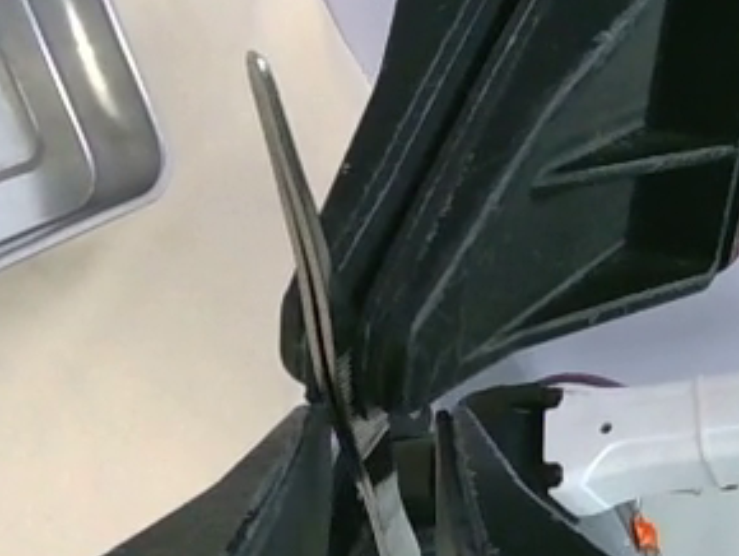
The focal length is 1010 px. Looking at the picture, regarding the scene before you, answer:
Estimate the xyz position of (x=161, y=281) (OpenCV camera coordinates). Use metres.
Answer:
(-0.108, 0.002, 0.529)

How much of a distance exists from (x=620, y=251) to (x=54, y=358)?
0.342 metres

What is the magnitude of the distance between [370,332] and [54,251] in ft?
1.232

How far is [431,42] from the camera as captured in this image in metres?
0.142

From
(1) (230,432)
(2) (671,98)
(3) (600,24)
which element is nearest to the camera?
(3) (600,24)

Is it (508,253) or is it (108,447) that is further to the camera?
(108,447)

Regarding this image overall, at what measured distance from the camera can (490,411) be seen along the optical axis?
0.581m

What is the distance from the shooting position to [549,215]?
0.488ft

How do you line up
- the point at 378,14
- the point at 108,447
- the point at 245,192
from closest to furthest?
1. the point at 108,447
2. the point at 245,192
3. the point at 378,14

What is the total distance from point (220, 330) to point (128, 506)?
4.70 inches

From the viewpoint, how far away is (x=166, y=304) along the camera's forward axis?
529 millimetres

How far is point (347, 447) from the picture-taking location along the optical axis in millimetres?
138

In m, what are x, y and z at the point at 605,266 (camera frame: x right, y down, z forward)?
(0.040, -0.002, 0.170)

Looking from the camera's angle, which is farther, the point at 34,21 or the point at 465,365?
the point at 34,21

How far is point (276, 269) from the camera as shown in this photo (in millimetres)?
618

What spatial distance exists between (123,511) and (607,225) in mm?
363

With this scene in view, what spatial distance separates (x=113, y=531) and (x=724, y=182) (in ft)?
1.228

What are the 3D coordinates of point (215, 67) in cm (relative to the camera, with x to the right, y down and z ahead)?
(-9.1, -12.5, 60.6)

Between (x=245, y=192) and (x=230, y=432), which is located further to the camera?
(x=245, y=192)

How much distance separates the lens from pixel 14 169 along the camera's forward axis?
1.514 feet

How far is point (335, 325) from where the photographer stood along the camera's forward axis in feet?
0.416

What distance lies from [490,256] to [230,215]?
0.468 meters

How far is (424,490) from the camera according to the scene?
2.033 feet
